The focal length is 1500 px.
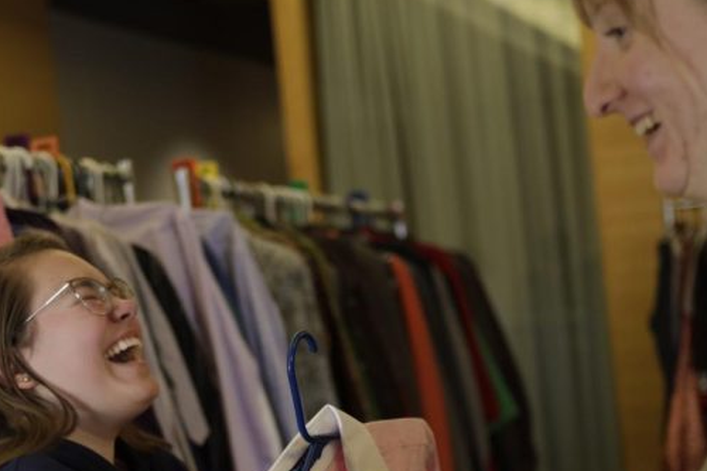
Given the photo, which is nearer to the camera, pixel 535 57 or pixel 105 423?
pixel 105 423

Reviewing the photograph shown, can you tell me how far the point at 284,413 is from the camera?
128 inches

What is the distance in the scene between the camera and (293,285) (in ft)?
11.5

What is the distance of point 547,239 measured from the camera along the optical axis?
201 inches

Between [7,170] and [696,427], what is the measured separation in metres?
2.18

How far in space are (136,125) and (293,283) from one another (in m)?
3.77

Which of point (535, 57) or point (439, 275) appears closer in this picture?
point (439, 275)

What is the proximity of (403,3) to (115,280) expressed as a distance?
11.2ft

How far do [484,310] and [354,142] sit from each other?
1.13m

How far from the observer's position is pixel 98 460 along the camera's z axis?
5.89 feet

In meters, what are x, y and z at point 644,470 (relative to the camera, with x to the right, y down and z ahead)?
(0.92, 0.75, 4.79)

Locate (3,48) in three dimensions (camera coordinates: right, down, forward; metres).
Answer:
(-1.21, -0.65, 5.20)

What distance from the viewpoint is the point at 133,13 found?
705cm

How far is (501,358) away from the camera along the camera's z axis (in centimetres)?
444

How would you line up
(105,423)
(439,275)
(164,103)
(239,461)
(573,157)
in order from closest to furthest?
(105,423), (239,461), (439,275), (573,157), (164,103)

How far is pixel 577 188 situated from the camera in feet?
16.8

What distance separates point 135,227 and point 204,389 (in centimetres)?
38

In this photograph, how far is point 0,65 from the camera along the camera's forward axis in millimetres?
5168

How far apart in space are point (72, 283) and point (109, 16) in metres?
5.08

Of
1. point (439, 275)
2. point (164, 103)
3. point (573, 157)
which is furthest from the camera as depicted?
point (164, 103)

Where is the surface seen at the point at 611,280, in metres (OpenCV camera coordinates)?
(0.82, 0.15, 4.85)

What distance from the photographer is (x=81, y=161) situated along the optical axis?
3240mm

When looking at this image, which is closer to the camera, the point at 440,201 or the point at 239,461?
the point at 239,461
